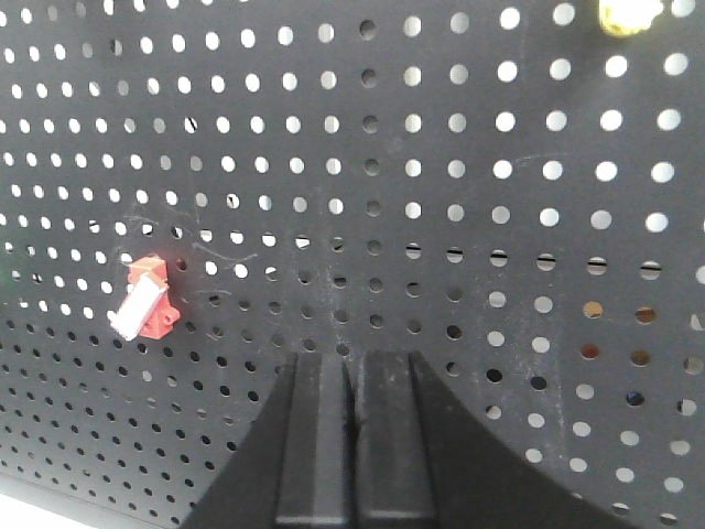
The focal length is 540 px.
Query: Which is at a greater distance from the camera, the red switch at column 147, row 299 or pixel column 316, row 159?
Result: The red switch at column 147, row 299.
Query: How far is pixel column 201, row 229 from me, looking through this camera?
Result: 24.9 centimetres.
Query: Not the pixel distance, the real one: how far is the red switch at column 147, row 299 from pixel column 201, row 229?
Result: 4.1 centimetres.
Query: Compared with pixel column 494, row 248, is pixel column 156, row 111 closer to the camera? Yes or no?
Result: No.
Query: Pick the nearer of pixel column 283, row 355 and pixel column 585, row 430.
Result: Pixel column 585, row 430.
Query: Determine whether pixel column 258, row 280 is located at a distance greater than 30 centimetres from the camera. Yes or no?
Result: No.
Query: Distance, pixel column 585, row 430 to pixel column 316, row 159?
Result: 14.6 centimetres.
